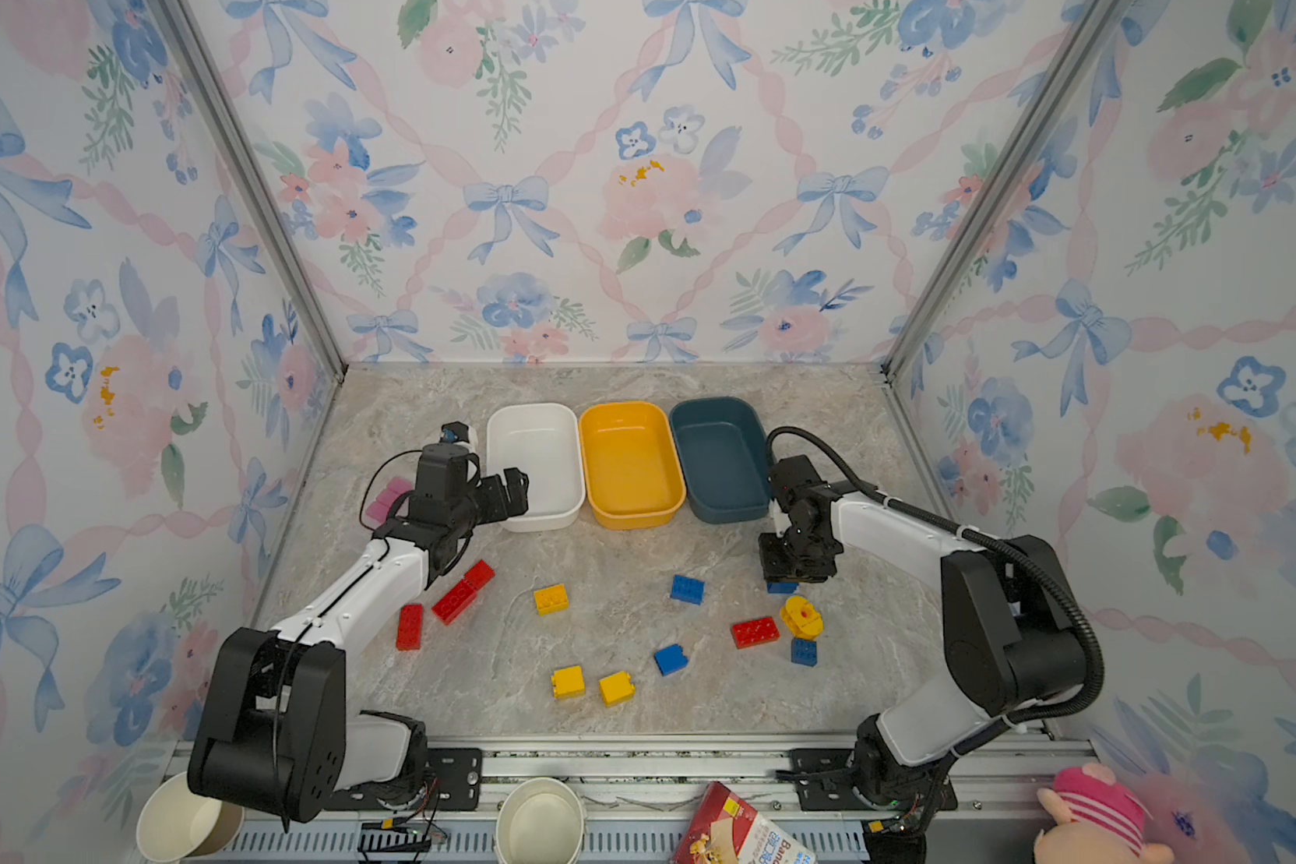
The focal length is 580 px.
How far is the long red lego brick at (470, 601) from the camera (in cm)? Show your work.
Real span ≈ 10.2 cm
Endpoints: (446, 625), (494, 577)
Span in pixels = √((494 - 446)² + (625 - 577)²) = 68 px
Distance = focal length × real span / span in pixels = 580 × 10.2 / 68 = 87.0 cm
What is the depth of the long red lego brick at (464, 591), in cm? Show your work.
Real span ≈ 11.3 cm
Endpoints: (438, 617), (490, 565)
Span in pixels = √((490 - 438)² + (617 - 565)²) = 74 px
Distance = focal length × real span / span in pixels = 580 × 11.3 / 74 = 88.6 cm
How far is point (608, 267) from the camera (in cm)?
108.5
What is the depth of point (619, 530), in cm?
98.6
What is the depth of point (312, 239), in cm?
103.1
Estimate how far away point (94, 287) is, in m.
0.63
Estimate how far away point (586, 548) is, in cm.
97.0
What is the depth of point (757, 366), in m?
1.24
